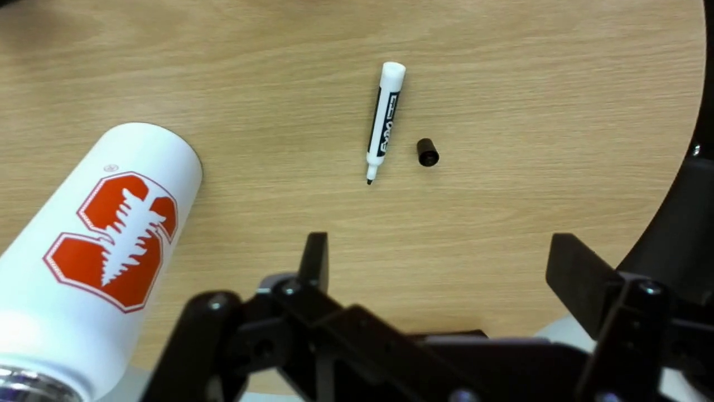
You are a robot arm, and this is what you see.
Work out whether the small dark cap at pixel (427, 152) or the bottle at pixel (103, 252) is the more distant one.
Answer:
the small dark cap
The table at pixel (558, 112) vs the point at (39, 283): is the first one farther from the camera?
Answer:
yes
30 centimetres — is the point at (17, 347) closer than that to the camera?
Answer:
yes
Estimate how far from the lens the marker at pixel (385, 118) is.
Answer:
0.344 metres
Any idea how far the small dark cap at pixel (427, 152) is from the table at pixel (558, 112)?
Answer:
0.126 metres
